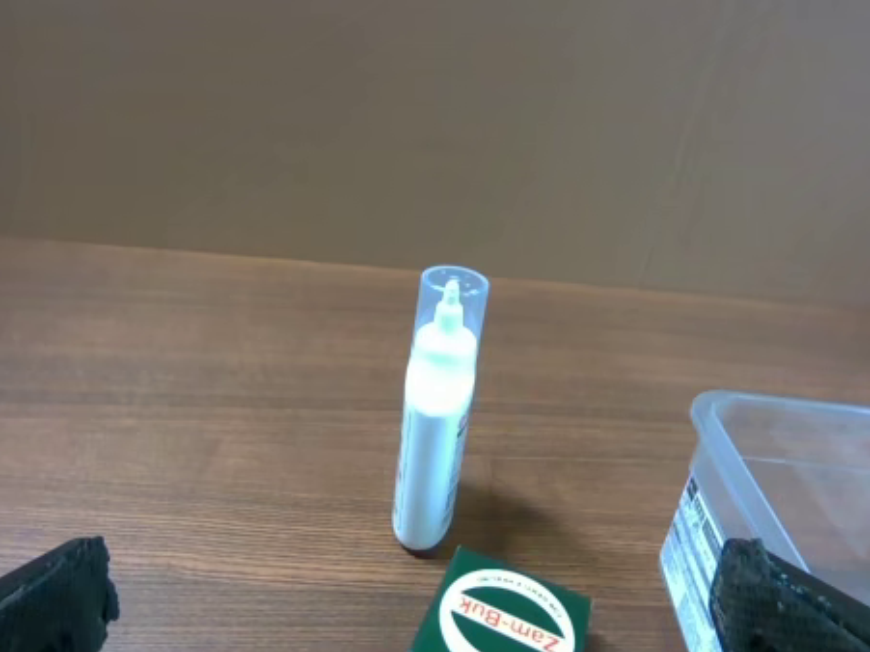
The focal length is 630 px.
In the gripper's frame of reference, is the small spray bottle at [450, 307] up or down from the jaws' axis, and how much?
3.1 cm down.

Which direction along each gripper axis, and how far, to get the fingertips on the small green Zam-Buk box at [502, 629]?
3.6 cm right, 14.4 cm down, 10.9 cm forward.

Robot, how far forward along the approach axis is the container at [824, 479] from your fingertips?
Approximately 17.8 cm.

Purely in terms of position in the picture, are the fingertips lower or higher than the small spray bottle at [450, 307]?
Lower.

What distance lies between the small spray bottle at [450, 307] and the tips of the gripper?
Approximately 18.4 cm.

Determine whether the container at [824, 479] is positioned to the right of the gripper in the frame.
Yes.

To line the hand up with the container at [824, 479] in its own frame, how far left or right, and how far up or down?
20.3 cm right, 12.1 cm down.

